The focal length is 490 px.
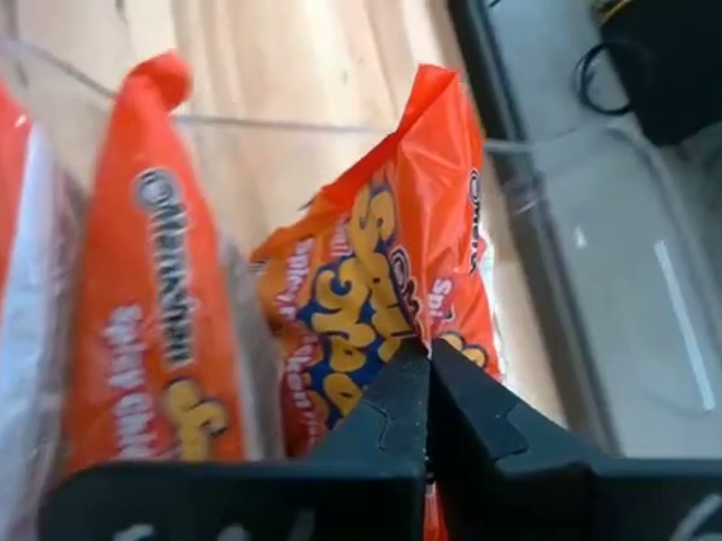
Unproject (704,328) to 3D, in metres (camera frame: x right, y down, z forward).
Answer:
(1.432, 0.242, 1.940)

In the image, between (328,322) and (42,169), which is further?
(328,322)

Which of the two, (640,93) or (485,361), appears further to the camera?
(640,93)

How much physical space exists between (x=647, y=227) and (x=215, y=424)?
85.88 inches

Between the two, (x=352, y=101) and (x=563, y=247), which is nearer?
(x=352, y=101)

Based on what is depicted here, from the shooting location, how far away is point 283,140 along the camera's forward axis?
241 millimetres

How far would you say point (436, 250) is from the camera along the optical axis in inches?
4.09

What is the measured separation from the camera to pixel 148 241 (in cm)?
9.2

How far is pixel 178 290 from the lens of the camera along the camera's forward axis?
9.1 centimetres

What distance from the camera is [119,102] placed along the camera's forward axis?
0.099 metres

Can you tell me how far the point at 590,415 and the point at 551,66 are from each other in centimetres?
197.9

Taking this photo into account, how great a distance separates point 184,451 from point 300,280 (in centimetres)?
5.5

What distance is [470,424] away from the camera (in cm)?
6.8

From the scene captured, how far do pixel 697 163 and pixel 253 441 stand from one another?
2809mm

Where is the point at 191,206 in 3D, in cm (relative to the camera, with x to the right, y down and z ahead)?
(-3.3, -1.2, 9.5)

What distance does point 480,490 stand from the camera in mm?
66

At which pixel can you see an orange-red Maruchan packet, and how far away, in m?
(387, 256), 0.111 m

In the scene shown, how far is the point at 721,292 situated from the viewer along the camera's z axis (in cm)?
208.5
